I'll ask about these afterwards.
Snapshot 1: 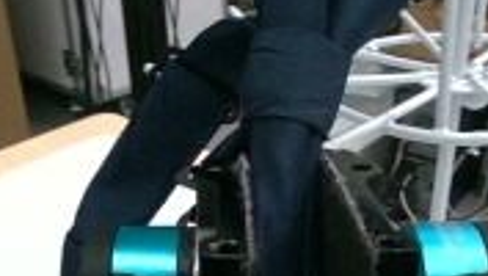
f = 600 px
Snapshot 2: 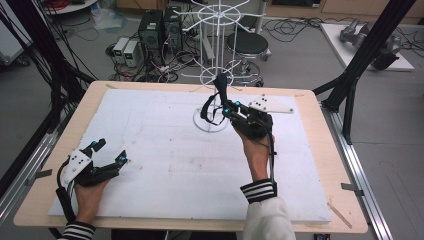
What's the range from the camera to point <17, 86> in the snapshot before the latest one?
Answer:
Its depth is about 2.07 meters.
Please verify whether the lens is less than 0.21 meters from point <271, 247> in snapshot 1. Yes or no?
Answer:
yes
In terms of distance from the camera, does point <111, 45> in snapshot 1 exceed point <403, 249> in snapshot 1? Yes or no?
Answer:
yes
